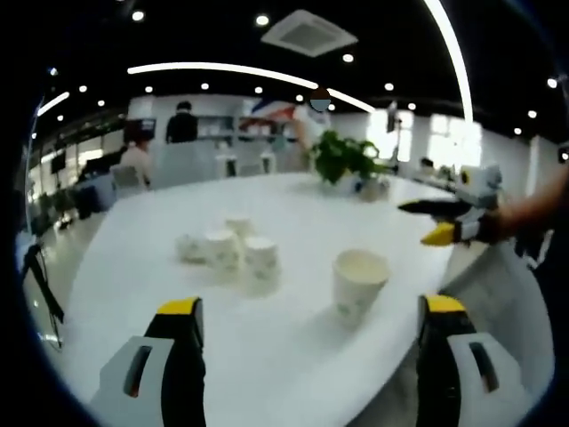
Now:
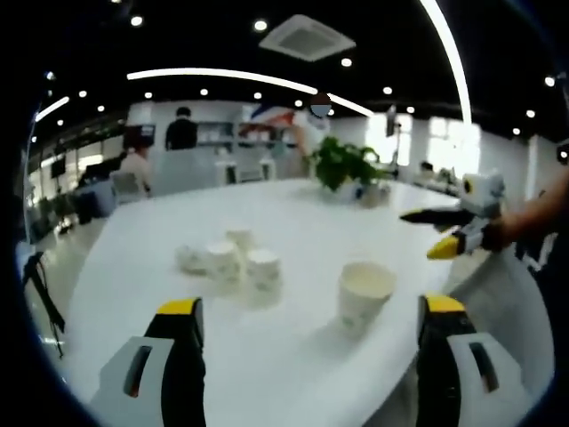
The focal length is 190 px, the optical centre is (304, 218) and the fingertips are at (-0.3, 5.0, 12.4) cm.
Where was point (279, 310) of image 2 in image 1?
[277, 298]
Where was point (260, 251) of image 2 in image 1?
[258, 238]
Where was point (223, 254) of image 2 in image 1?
[222, 241]
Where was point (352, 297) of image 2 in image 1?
[347, 284]
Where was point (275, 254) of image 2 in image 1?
[272, 241]
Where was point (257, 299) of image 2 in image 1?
[255, 287]
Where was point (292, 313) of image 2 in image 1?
[289, 301]
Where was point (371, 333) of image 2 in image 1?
[367, 323]
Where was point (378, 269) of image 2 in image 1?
[373, 255]
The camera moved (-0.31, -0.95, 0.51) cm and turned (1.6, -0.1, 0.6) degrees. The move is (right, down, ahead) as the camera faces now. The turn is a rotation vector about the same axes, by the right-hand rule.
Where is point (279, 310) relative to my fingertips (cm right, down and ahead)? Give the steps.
Match in image 1: (277, 298)
Lens distortion: small
Corrected for the turn = (277, 298) rotated by (-1.6, 0.1, -0.6) degrees = (278, 305)
Disparity in y = 305 - 310 = -5 px, too small to triangulate
Estimated depth ≈ 27.2 cm
Right of the camera ≈ -3.9 cm
Down from the camera ≈ 14.3 cm
Offset = (right, down, depth) - fingertips = (-3.9, 14.3, 27.2) - (-0.3, 5.0, 12.4) = (-3.6, 9.3, 14.8) cm
Between the fingers? no
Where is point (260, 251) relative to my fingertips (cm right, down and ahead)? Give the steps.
Match in image 1: (258, 238)
Lens distortion: small
Corrected for the turn = (258, 238) rotated by (-1.6, 0.1, -0.6) degrees = (258, 244)
Disparity in y = 244 - 251 = -7 px, too small to triangulate
Estimated depth ≈ 28.2 cm
Right of the camera ≈ -6.8 cm
Down from the camera ≈ 5.0 cm
Offset = (right, down, depth) - fingertips = (-6.8, 5.0, 28.2) - (-0.3, 5.0, 12.4) = (-6.5, 0.0, 15.8) cm
Between the fingers? no
